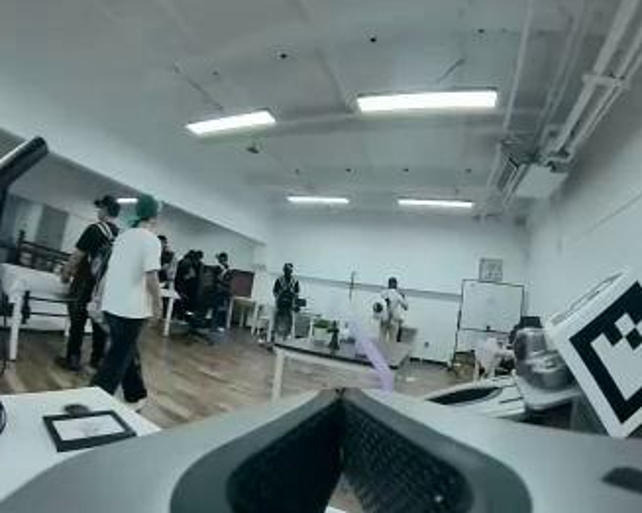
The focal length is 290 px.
(1) Depth reading at the spot at (x=588, y=223)?
Solution: Roughly 263 centimetres.
(2) Is the spot at (x=211, y=85) located more distant from the camera compared to the spot at (x=458, y=71)?
Solution: Yes.
(3) Is the spot at (x=538, y=311) farther from the camera than the spot at (x=403, y=48), or is it the other way around?
Solution: The spot at (x=538, y=311).
(4) Depth check: which is nearer the camera, the spot at (x=372, y=197) or the spot at (x=91, y=22)?
Solution: The spot at (x=91, y=22).
(5) Estimate the true distance between the spot at (x=91, y=22) and the spot at (x=372, y=197).
Solution: Roughly 502 centimetres.
